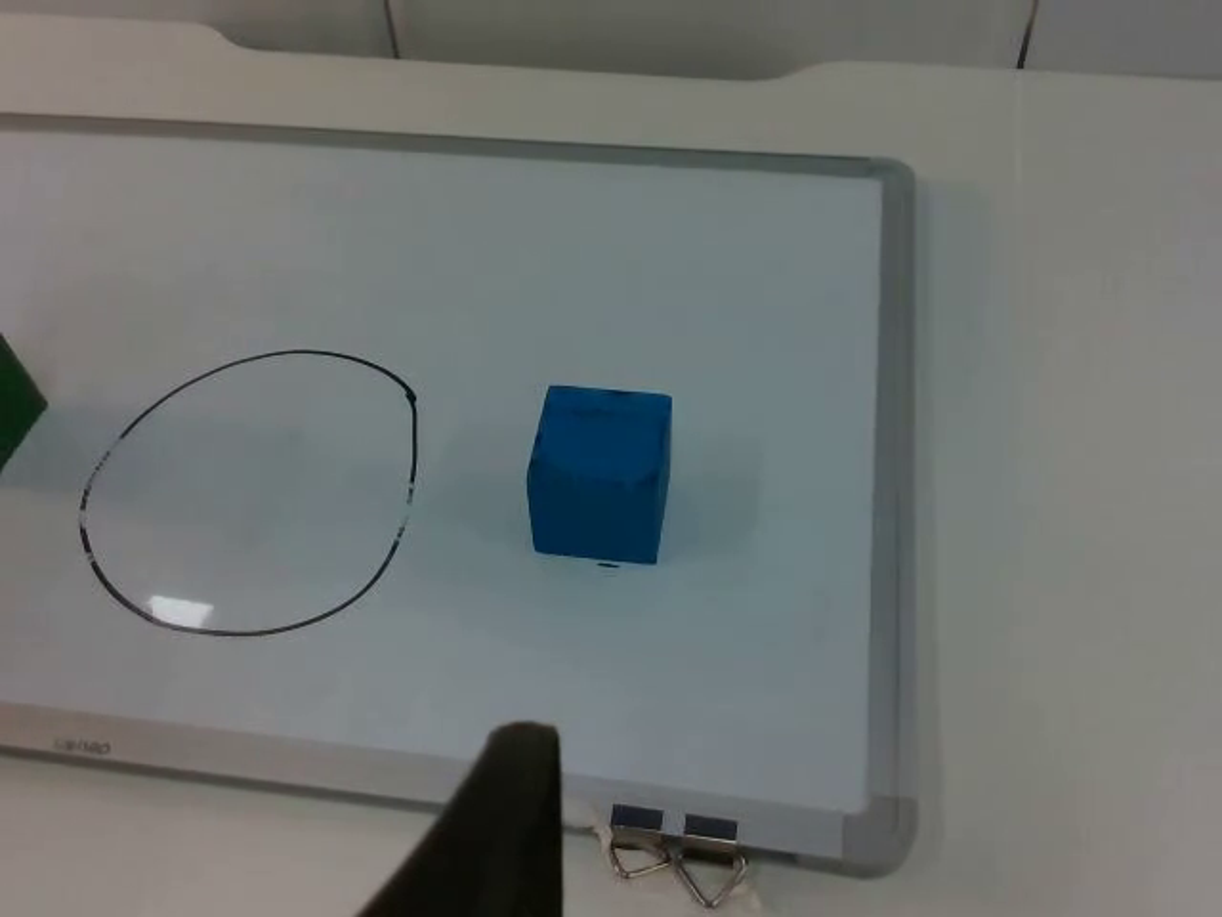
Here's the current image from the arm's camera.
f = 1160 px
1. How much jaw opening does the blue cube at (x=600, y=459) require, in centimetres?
roughly 5.2 cm
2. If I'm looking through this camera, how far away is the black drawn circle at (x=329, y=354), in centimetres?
The depth is 55.9 cm.
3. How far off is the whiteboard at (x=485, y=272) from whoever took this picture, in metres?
About 0.592 m from the camera.
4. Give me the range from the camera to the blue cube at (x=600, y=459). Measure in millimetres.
Close to 439 mm.
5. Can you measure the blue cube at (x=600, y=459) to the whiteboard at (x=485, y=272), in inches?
Around 7.6 in, point to point.
